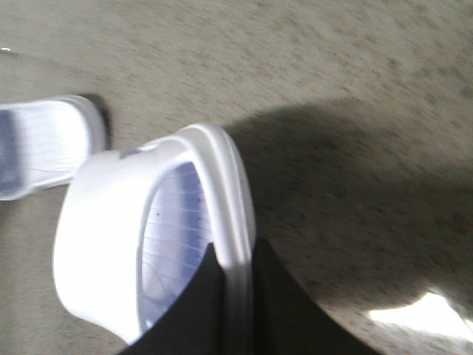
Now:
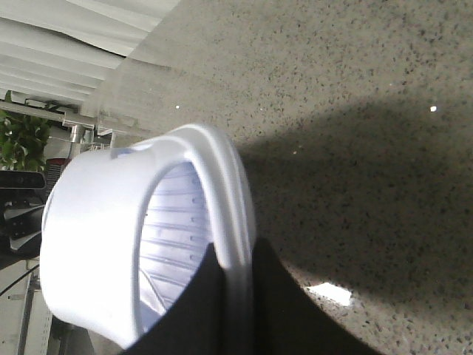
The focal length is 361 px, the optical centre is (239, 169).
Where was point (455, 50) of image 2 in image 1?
out of view
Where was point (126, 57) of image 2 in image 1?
out of view
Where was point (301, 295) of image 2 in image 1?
on the gripper
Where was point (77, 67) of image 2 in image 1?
out of view
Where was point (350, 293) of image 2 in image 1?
hidden
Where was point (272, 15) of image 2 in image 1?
out of view
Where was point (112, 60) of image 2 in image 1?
out of view
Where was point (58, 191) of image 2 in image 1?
moved
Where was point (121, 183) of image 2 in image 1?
moved
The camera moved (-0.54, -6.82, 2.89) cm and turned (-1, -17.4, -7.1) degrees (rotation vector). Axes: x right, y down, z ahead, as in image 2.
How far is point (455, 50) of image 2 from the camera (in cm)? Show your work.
In image 1: out of view, so can't triangulate
Depth by eye ≈ 17.7 cm
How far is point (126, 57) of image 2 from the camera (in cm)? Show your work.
In image 1: out of view, so can't triangulate
Depth by eye ≈ 92.4 cm
